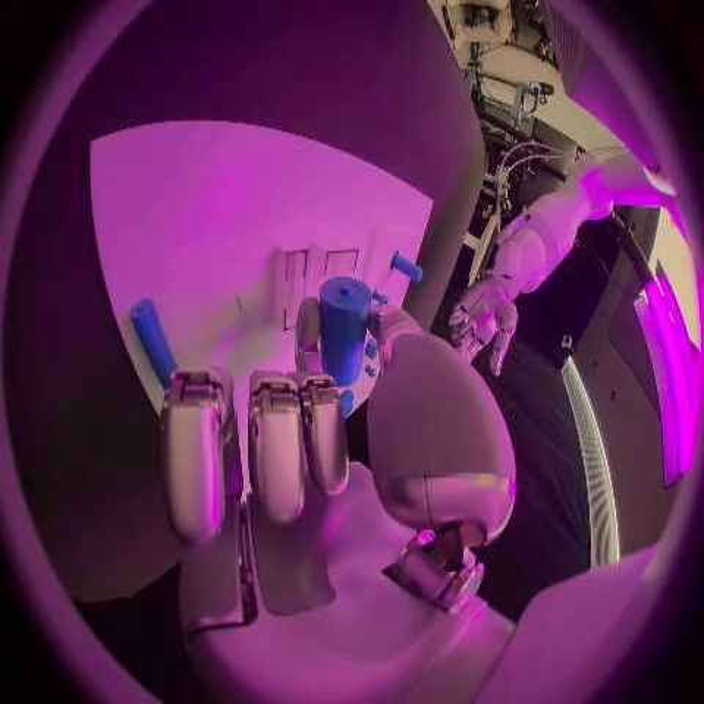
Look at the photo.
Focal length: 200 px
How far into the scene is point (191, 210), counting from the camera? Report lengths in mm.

74 mm

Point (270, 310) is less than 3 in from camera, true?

nope

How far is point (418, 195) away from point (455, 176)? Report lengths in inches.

6.7 in

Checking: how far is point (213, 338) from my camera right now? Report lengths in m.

0.119 m

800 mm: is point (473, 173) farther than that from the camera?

nope

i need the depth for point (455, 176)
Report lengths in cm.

30.1 cm

